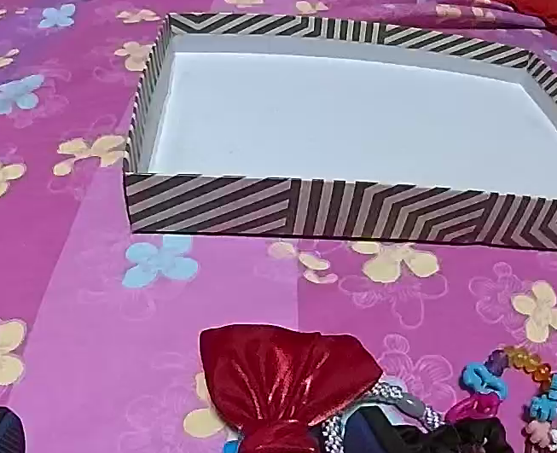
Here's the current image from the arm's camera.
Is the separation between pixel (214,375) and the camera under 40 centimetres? Yep.
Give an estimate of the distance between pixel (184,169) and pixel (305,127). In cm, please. 9.1
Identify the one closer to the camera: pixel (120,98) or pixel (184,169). pixel (184,169)
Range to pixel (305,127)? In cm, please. 34.3
